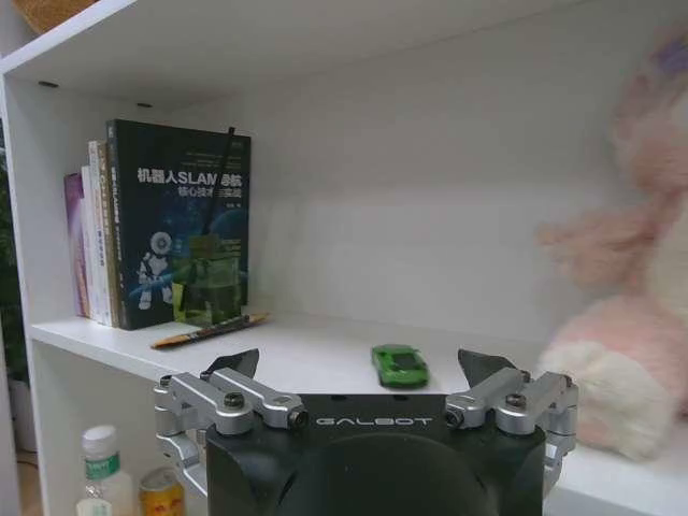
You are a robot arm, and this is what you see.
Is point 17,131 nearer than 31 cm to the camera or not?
Nope
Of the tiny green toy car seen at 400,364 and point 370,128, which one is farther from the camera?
When point 370,128 and the tiny green toy car seen at 400,364 are compared by camera distance, the farther is point 370,128.
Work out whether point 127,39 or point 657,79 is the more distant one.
In this photo, of point 127,39 and point 657,79, the more distant one is point 127,39.
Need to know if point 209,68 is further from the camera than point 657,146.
Yep
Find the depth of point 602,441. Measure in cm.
The distance from the camera to point 602,441 is 22.2 cm.
